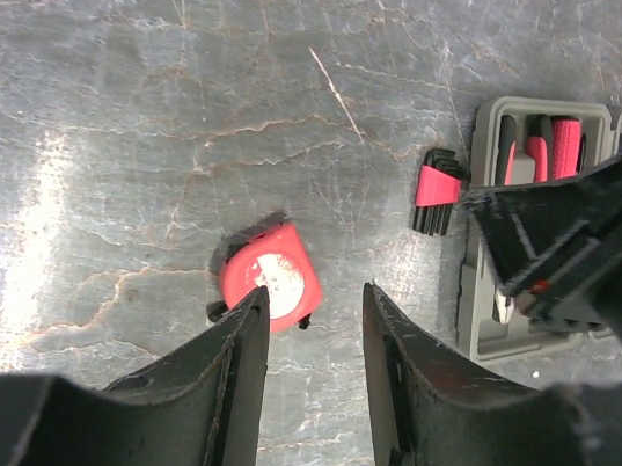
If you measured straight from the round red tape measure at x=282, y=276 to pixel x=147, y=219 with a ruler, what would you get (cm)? 8.5 cm
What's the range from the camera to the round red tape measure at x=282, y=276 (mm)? 278 mm
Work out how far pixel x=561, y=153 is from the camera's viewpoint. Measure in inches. 13.4 in
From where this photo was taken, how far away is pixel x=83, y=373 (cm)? 26.8 cm
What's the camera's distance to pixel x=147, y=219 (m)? 0.266 m
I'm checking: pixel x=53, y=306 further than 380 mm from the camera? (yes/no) No
